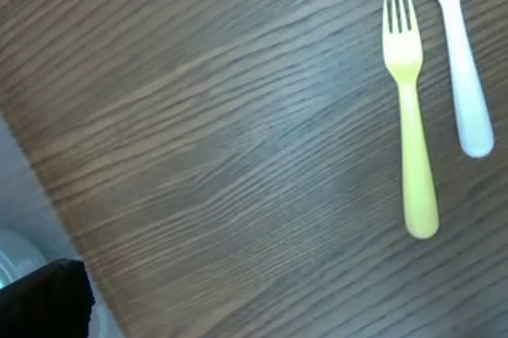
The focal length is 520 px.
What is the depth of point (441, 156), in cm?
35.1
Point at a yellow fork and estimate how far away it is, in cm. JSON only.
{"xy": [403, 44], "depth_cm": 34.7}
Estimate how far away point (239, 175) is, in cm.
36.4
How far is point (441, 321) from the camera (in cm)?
35.3
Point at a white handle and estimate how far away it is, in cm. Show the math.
Location: (470, 103)
Opposite edges: (453, 0), (479, 157)
Span in the image = √((479 − 453)² + (157 − 0)²) = 159 px
Physical span ≈ 10.5 cm
Distance from the camera = focal length × physical span ÷ span in the image = 520 × 10.5 ÷ 159 = 34.3 cm
